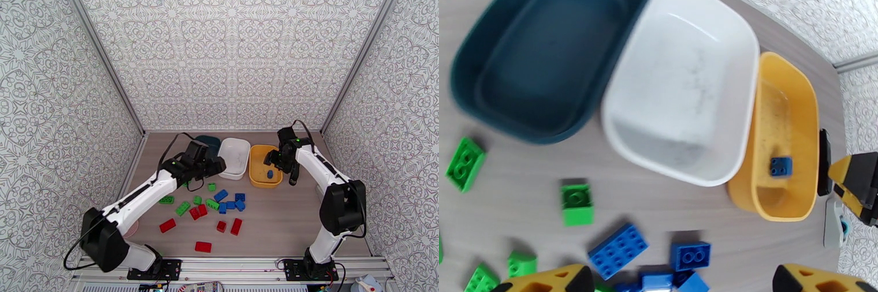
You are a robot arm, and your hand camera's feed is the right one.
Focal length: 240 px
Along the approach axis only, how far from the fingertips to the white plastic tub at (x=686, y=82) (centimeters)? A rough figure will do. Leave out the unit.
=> 27
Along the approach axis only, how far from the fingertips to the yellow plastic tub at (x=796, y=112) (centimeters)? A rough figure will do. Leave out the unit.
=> 34
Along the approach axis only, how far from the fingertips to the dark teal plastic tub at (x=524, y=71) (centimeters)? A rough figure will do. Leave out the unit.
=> 18
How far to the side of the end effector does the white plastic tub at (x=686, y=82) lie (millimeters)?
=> right by 15
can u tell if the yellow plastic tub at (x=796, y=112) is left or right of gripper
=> right
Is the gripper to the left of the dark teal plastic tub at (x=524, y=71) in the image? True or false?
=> False.
